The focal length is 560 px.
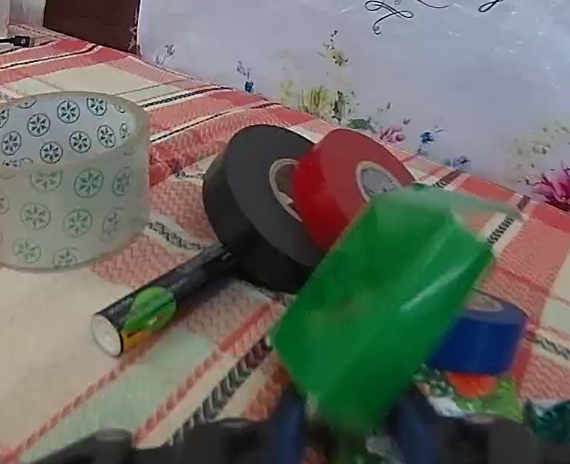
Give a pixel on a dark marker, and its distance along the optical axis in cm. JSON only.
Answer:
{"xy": [161, 302], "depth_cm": 18.2}

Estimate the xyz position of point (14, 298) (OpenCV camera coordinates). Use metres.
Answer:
(-0.099, 0.023, 0.189)

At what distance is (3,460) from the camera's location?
13.0 cm

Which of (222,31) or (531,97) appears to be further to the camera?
(222,31)

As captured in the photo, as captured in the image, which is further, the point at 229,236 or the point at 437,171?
the point at 437,171

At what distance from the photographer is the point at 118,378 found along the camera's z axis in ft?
0.540

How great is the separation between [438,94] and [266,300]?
237 millimetres

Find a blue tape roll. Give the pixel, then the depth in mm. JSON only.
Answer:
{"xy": [482, 344], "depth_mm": 171}

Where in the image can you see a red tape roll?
[349, 193]

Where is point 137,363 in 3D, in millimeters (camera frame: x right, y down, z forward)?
(-47, 41, 172)

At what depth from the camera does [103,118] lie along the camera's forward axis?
0.827 feet

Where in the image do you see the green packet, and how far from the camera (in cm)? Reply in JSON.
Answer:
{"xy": [380, 321], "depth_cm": 12.3}

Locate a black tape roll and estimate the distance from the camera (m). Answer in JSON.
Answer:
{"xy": [259, 208], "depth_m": 0.209}

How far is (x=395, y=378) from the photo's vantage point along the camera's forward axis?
4.76 inches

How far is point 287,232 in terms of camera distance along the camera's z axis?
21.0 cm

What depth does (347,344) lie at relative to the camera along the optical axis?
0.408ft

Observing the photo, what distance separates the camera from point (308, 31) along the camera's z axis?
413 mm

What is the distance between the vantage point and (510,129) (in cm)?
36.1

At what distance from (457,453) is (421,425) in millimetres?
15

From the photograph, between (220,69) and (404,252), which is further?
(220,69)

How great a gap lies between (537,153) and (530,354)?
0.196 meters

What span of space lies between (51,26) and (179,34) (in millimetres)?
198
